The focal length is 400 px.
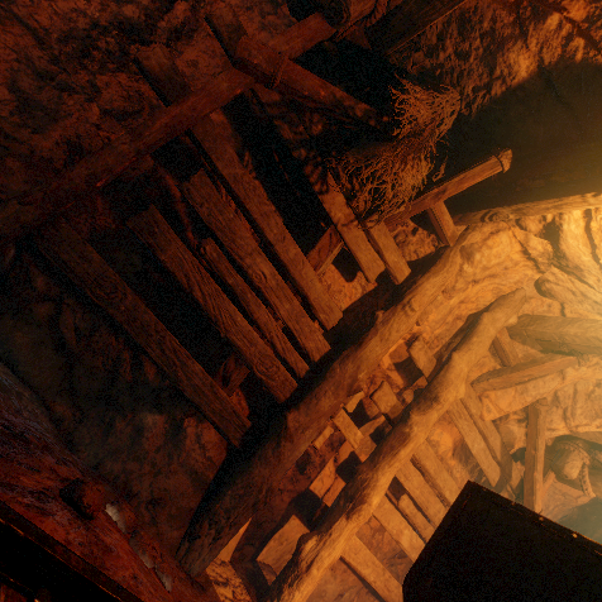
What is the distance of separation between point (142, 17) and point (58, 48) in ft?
2.33

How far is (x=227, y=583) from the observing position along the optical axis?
3.40 m

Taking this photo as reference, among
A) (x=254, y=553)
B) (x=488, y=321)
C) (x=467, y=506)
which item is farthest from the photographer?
(x=488, y=321)

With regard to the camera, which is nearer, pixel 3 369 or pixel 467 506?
pixel 467 506

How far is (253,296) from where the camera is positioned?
352 cm

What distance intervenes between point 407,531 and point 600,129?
451 centimetres

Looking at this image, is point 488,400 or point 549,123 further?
point 488,400

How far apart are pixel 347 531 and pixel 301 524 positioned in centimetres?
106

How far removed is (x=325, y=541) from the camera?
12.2 ft

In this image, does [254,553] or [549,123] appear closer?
[549,123]

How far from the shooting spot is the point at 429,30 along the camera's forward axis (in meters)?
3.83

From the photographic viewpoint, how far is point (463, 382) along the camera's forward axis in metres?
4.50

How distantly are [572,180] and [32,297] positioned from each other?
4704 mm

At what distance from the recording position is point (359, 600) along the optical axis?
540 cm

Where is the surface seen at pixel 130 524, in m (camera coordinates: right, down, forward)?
(-0.96, 1.27, 2.30)

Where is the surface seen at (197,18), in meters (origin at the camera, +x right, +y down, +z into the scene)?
(-0.89, -2.44, 3.61)

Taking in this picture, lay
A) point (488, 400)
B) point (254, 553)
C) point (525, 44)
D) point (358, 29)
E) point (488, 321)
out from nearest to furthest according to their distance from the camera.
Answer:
point (525, 44), point (358, 29), point (254, 553), point (488, 321), point (488, 400)

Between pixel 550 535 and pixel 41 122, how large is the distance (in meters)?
4.12

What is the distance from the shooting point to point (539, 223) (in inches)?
165

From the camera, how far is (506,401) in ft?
17.2

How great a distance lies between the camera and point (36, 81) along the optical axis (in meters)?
3.06

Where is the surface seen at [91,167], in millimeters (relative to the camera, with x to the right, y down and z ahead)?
(-1353, -861, 2707)

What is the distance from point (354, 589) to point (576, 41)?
6.29 meters
